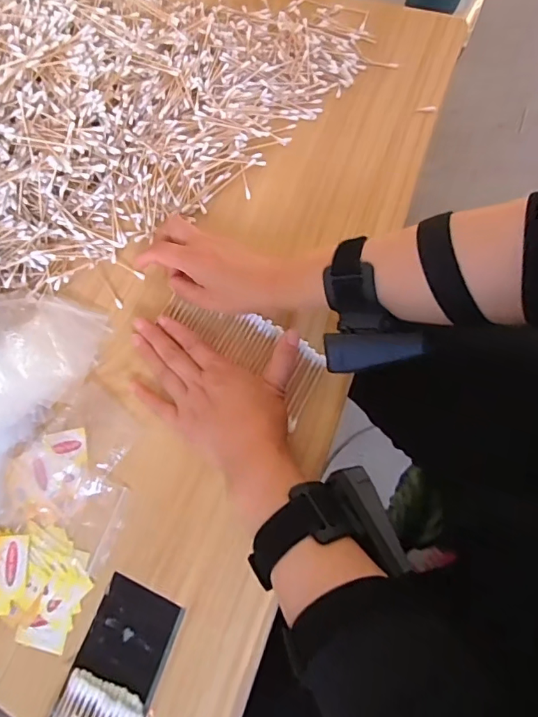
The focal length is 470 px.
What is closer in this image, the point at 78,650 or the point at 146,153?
the point at 78,650

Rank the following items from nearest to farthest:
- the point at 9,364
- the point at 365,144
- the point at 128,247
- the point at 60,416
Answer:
the point at 9,364, the point at 60,416, the point at 128,247, the point at 365,144

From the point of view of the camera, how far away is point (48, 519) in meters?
0.392

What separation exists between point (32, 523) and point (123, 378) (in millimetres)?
135

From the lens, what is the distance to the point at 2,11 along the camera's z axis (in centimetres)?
35.4

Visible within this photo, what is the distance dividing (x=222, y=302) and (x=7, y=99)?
27.7 centimetres

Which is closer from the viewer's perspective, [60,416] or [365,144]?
[60,416]

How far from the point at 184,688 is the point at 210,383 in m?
0.206

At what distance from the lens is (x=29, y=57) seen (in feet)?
1.166

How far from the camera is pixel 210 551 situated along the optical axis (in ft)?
1.314

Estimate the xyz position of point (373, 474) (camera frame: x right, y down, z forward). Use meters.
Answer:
(0.166, 0.181, 0.907)

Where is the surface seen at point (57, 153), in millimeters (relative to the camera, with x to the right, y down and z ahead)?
(-195, -189, 382)

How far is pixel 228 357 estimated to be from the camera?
0.424 meters

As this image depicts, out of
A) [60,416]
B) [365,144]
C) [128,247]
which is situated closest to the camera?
[60,416]

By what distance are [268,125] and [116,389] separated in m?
0.325

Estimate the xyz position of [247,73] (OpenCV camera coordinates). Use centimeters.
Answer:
(-2.2, -32.8, 48.9)

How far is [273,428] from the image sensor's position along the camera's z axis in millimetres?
364

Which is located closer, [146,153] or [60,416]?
[60,416]

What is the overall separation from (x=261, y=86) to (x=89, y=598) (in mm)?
518

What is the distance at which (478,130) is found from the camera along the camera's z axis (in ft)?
3.816

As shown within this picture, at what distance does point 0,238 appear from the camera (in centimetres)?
40.3

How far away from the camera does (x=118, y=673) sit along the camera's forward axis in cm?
38.0

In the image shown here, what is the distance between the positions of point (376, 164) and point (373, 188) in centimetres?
3.1
